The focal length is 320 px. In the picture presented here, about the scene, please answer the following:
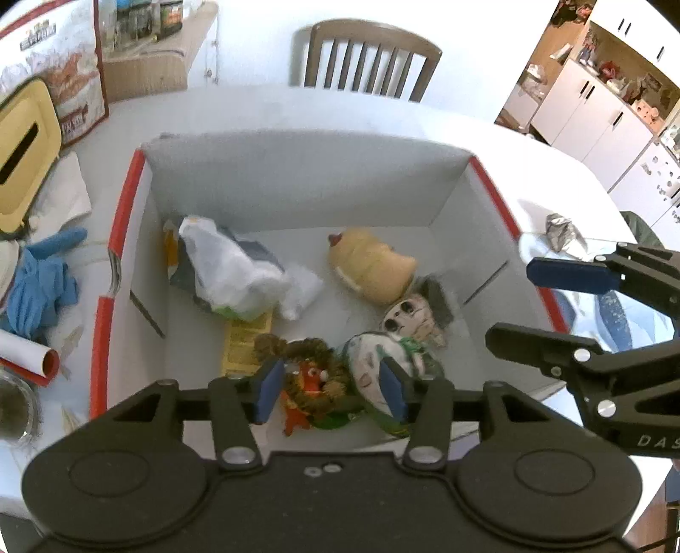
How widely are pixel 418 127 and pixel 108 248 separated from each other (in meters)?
0.475

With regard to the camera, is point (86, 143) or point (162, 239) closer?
point (162, 239)

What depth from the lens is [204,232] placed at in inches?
6.57

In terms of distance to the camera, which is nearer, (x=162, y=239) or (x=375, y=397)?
(x=375, y=397)

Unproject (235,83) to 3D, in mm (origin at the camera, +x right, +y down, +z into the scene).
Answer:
(-359, -746, 916)

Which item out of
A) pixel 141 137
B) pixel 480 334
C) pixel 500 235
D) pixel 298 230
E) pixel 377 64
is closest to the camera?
pixel 500 235

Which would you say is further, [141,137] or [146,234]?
[141,137]

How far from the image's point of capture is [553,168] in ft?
1.734

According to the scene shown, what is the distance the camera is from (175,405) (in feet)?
0.253

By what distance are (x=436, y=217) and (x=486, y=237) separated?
7.8 centimetres

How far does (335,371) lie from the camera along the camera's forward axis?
211 mm

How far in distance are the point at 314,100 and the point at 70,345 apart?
1.516 feet

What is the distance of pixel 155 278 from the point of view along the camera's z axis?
0.208m

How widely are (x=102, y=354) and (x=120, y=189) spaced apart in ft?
0.848

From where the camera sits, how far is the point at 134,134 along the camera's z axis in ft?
1.083

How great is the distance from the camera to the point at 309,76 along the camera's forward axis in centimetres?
84.8

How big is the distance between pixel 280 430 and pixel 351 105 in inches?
18.37

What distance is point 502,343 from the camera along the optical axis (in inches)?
4.79

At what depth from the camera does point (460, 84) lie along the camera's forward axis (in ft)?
3.464

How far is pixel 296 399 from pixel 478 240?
19.5cm

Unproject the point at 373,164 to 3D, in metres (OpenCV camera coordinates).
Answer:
(0.031, -0.105, 0.246)

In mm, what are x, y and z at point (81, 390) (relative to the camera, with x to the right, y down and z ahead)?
(-201, 77, 183)

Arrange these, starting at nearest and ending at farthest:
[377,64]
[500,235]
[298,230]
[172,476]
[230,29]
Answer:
1. [172,476]
2. [500,235]
3. [298,230]
4. [230,29]
5. [377,64]
